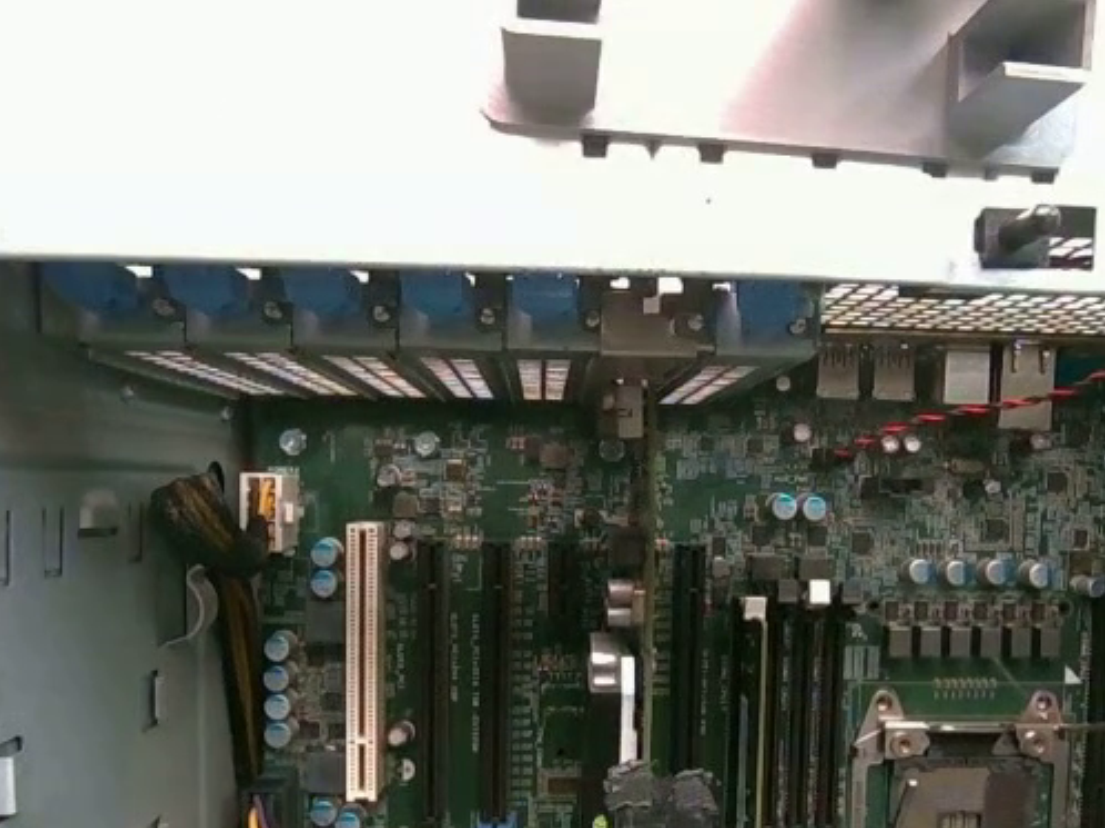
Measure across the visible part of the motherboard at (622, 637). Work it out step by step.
Actual size ~ 27.5 cm
Edge pixels: (264, 631), (1089, 646)
Size in the image = sqrt((1089 - 264)**2 + (646 - 631)**2) = 825 px
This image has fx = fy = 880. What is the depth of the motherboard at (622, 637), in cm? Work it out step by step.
Distance = focal length * actual size / size in the image = 880 * 27.5 / 825 = 29.3 cm
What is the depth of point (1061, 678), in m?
0.296
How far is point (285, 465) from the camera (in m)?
0.275
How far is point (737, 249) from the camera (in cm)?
13.2
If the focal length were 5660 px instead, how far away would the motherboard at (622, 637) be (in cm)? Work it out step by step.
Distance = focal length * actual size / size in the image = 5660 * 27.5 / 825 = 188.7 cm
